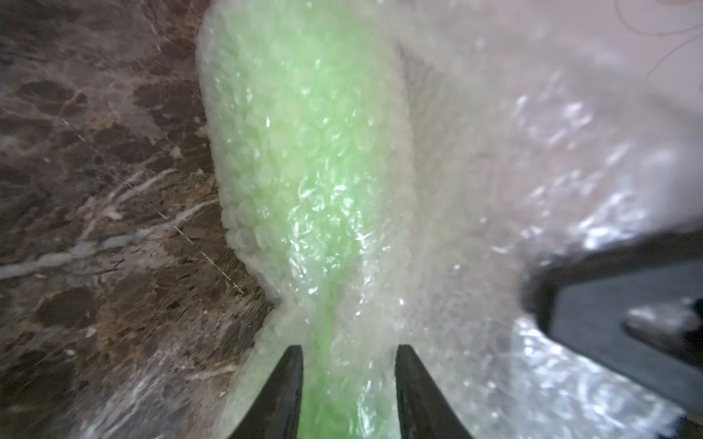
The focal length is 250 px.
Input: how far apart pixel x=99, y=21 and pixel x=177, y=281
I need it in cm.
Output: About 12.2 centimetres
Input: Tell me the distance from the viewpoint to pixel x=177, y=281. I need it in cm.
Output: About 12.3 centimetres
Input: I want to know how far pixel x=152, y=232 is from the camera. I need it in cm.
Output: About 11.9 centimetres
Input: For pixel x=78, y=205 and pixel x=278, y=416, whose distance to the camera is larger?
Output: Pixel x=78, y=205
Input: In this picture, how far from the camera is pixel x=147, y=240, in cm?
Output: About 11.7 centimetres
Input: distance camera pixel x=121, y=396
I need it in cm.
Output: About 10.7 centimetres
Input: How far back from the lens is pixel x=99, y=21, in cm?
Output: About 11.7 centimetres
